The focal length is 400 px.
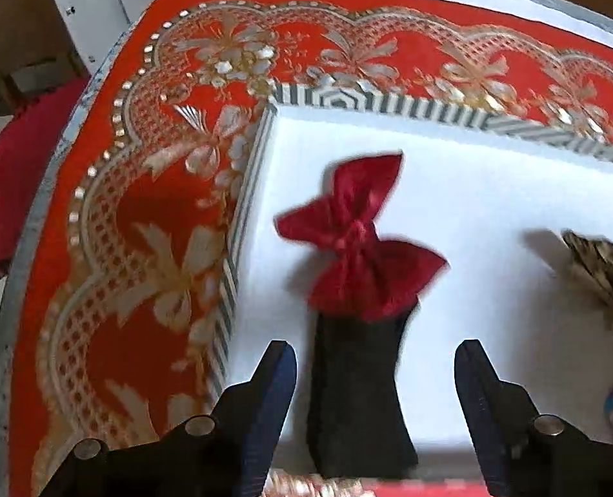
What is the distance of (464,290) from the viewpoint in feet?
0.73

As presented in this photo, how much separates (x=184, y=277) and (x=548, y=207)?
251 millimetres

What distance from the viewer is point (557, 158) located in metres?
0.26

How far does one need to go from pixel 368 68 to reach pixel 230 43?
12.8 cm

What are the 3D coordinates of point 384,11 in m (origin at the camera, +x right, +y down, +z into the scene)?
(0.068, -0.236, 0.337)

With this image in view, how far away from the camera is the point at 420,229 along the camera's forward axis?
0.788 feet

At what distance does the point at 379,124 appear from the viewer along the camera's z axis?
0.27m

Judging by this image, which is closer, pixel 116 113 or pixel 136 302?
pixel 136 302

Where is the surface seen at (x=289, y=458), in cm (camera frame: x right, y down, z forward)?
(-1.3, 11.2, 19.2)

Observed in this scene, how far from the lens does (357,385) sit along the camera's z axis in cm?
17.5

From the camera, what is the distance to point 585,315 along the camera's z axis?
21.3cm

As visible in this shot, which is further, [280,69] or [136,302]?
[280,69]

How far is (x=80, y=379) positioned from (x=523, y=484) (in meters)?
0.24

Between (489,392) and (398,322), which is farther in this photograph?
(398,322)

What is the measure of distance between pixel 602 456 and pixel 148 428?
0.22 metres

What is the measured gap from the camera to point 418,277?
17.4 cm

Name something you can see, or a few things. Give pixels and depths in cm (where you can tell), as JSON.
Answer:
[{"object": "tray", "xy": [273, 138]}, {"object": "red bow", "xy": [360, 244], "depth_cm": 20.0}, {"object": "black band", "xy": [360, 396]}]

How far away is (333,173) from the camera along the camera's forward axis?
23.4cm
